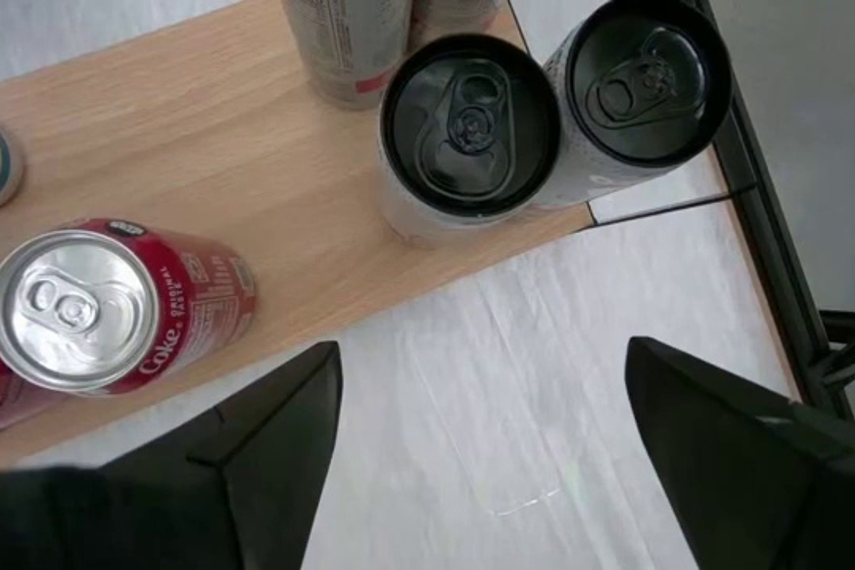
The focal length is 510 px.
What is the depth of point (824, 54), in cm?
126.3
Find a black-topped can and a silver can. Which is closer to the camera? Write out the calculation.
Black-topped can: at (467, 117), depth: about 14.9 cm
Silver can: at (349, 32), depth: about 20.3 cm
Comparison: 14.9 < 20.3
Answer: black-topped can
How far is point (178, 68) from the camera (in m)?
0.287
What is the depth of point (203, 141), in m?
0.288
